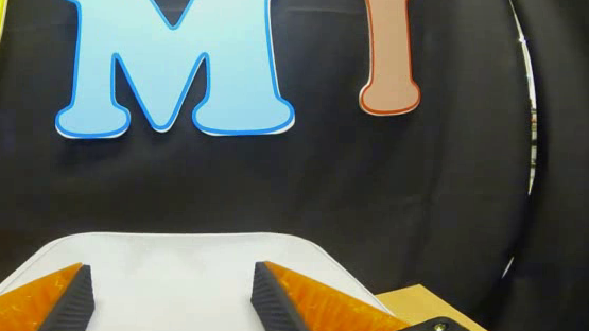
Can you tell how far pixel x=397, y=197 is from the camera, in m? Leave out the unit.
0.628
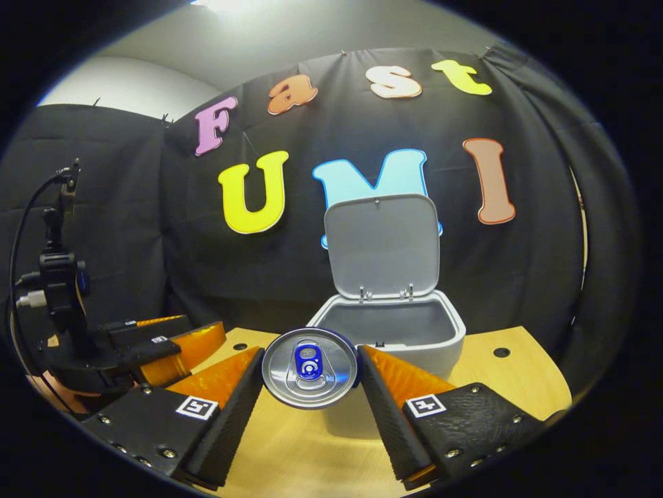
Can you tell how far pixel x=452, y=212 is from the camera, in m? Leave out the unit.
0.539
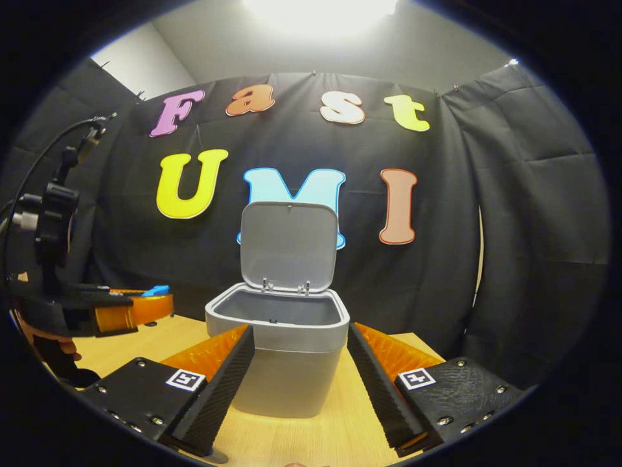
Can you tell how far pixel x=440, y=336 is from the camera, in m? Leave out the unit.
0.667
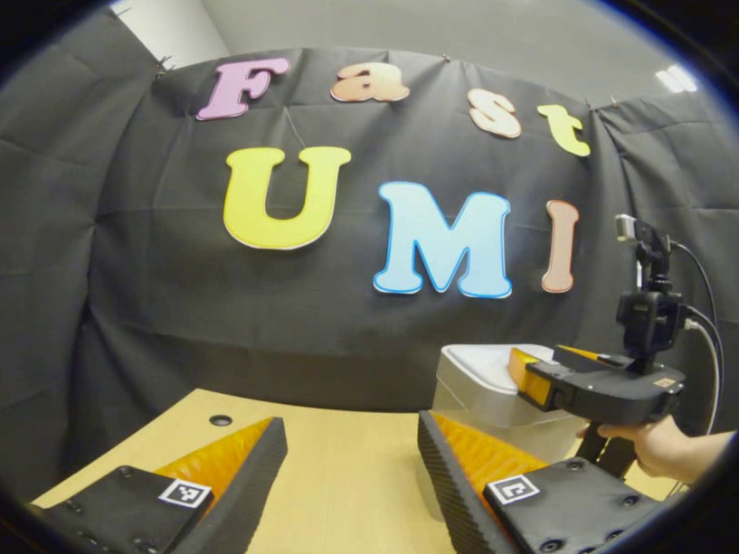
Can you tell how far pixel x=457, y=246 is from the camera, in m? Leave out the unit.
0.743
